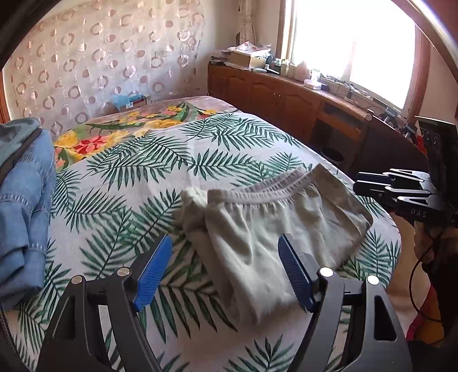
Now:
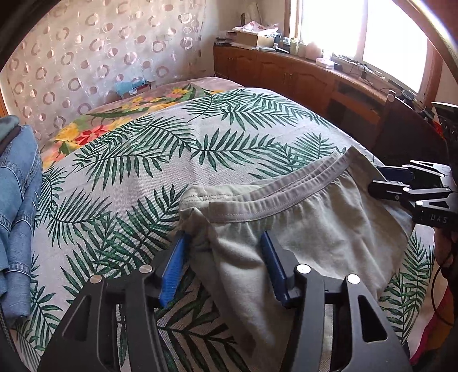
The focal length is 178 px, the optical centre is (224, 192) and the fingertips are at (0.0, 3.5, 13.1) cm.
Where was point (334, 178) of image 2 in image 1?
[300, 189]
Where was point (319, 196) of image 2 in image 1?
[286, 201]
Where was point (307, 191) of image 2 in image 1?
[278, 196]
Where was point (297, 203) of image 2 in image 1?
[271, 201]
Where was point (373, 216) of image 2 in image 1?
[330, 217]
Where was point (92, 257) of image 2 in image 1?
[110, 238]
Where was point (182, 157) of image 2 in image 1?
[180, 169]
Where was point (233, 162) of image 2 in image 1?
[218, 175]
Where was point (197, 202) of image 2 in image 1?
[196, 198]
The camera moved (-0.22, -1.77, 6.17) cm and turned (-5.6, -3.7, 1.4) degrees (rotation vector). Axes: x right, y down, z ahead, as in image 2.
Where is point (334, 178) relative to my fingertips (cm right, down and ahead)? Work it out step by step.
Same point in image 1: (300, 189)
Lens distortion: too large to triangulate
Estimated depth ≈ 14.2 cm
Right of the camera ≈ 10.2 cm
Down from the camera ≈ -1.3 cm
Offset = (right, down, depth) - fingertips = (10.2, -1.3, 14.2) - (0.0, 3.5, 13.1) = (10.2, -4.8, 1.1) cm
Between the fingers? no
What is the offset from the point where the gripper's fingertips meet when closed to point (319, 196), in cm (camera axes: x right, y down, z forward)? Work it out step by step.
Same point in image 1: (286, 201)
Lens distortion: too large to triangulate
Estimated depth ≈ 13.1 cm
Right of the camera ≈ 7.8 cm
Down from the camera ≈ 0.3 cm
Offset = (right, down, depth) - fingertips = (7.8, 0.3, 13.1) - (0.0, 3.5, 13.1) = (7.8, -3.2, 0.0) cm
Between the fingers? no
